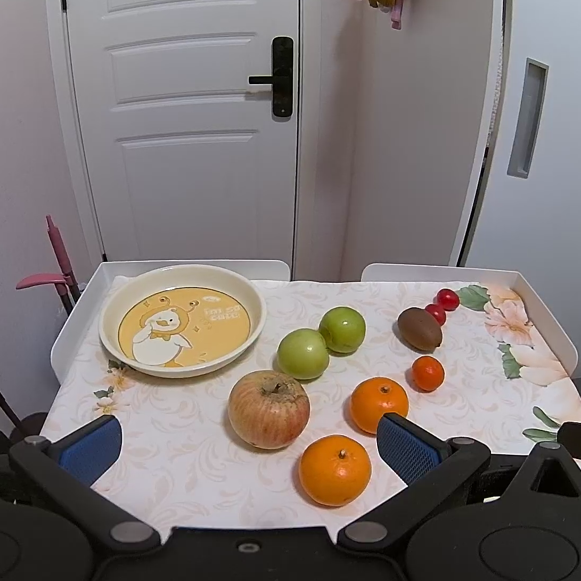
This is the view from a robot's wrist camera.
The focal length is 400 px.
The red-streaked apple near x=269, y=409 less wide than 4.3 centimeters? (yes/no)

No

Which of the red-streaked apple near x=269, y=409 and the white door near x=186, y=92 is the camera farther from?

white door

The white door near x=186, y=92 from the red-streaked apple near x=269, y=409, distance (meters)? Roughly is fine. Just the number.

1.19

